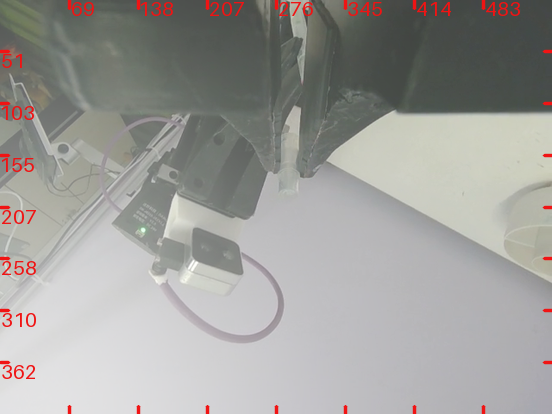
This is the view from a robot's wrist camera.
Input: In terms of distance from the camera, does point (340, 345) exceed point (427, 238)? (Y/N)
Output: N.
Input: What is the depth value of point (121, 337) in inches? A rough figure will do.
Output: About 26 in.
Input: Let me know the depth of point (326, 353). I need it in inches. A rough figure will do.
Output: About 26 in.
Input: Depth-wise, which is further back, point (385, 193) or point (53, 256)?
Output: Point (385, 193).
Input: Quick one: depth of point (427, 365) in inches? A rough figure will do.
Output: About 27 in.
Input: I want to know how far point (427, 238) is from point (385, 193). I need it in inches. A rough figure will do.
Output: About 6 in.
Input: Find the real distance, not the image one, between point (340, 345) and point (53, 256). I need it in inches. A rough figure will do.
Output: About 24 in.
